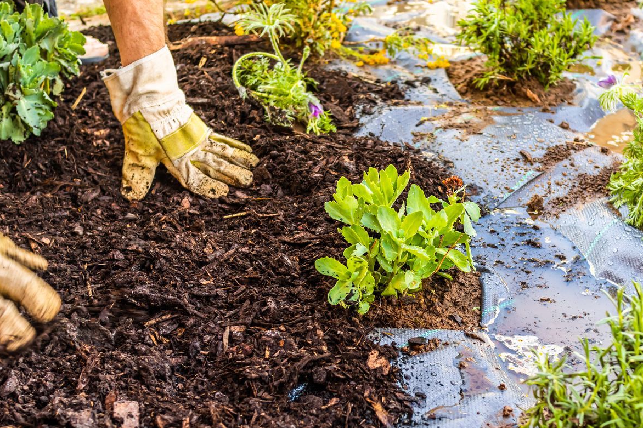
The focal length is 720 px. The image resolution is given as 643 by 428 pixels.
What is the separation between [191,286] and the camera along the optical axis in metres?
2.36

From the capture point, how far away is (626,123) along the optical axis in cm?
353

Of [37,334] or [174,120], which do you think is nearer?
[37,334]

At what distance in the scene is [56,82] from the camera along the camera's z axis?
3.20 m

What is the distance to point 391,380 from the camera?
6.70 ft

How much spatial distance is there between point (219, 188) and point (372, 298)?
0.92 meters

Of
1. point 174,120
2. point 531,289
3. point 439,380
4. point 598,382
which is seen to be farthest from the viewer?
point 174,120

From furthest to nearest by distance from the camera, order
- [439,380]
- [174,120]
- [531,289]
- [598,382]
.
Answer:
1. [174,120]
2. [531,289]
3. [439,380]
4. [598,382]

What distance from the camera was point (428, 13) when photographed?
15.4 feet

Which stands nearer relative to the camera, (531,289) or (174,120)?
(531,289)

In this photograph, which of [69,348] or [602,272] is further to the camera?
[602,272]

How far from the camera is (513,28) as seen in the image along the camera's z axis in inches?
136

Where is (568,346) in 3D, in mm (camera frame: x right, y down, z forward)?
(784, 419, 2200)

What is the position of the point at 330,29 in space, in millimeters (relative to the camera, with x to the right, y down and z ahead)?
(54, -953, 3794)

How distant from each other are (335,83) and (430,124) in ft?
1.95

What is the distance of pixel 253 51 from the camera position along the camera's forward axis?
3.86 metres

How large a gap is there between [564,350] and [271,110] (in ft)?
5.86

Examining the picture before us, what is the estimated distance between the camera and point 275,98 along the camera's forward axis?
10.8 feet

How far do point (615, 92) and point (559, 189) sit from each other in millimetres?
447

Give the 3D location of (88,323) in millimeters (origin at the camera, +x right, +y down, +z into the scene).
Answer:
(-692, 329, 2212)

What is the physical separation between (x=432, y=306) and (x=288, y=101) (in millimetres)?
1330

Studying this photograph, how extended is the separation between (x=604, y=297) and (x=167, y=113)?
5.87 ft

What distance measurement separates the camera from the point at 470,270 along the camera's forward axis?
2304mm
